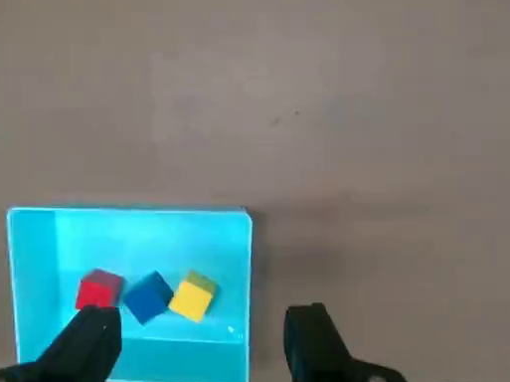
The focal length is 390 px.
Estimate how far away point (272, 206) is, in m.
0.567
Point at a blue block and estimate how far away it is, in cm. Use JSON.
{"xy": [148, 298], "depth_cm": 54.9}
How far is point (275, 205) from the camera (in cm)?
56.7
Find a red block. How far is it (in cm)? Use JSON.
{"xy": [99, 288], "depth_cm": 55.4}
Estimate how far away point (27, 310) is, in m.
0.540
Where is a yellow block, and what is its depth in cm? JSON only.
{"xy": [190, 301], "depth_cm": 54.1}
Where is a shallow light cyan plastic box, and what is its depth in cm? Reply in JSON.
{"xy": [58, 246], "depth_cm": 60.2}
